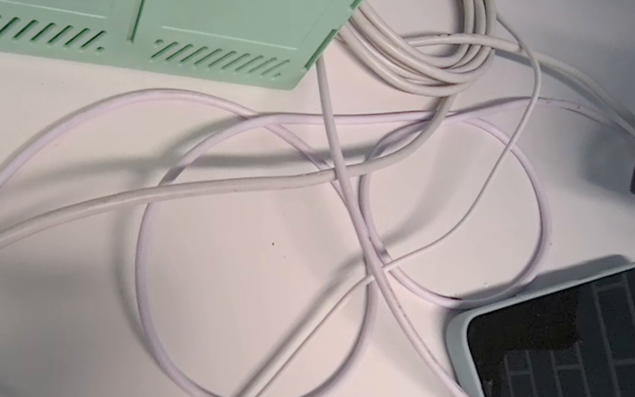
How far does the camera sit from point (266, 334)?
0.201m
How far does the camera sit from point (177, 59)?
0.214m
How far does the camera sit from point (198, 228)?
0.201m
How far does the camera sit from point (547, 227)?
0.309m
How far does the camera sit from point (288, 28)?
0.215m
How far does the camera sit from point (122, 46)?
0.199m
Estimate the camera's range to point (369, 69).
0.284m
